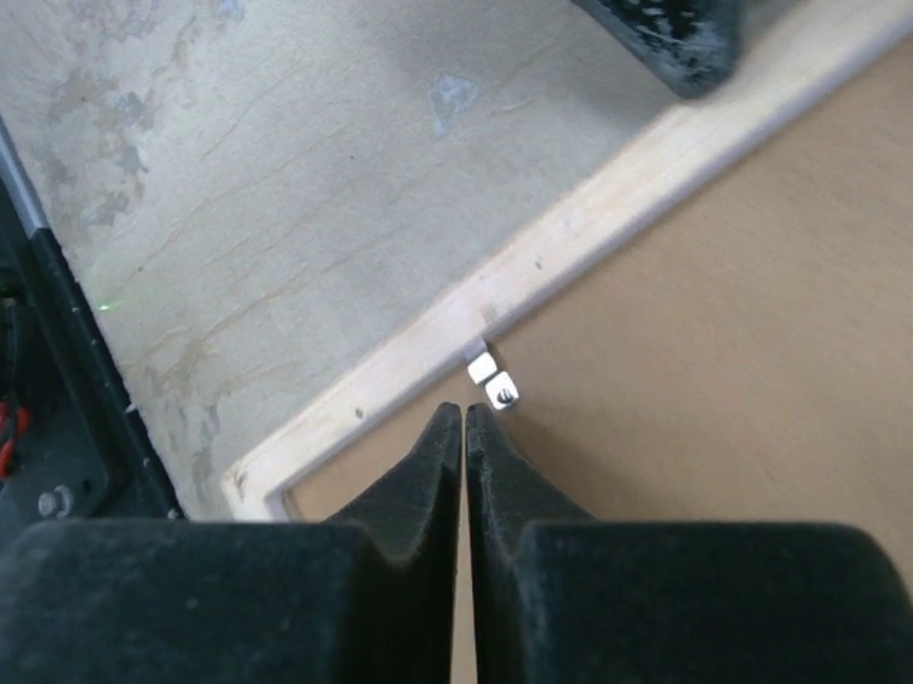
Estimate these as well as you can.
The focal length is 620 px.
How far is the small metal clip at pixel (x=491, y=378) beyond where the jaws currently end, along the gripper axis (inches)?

0.5in.

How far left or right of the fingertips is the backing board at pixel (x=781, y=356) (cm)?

Right: 6.6cm.

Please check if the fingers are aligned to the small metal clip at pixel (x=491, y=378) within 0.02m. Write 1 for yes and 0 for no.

1

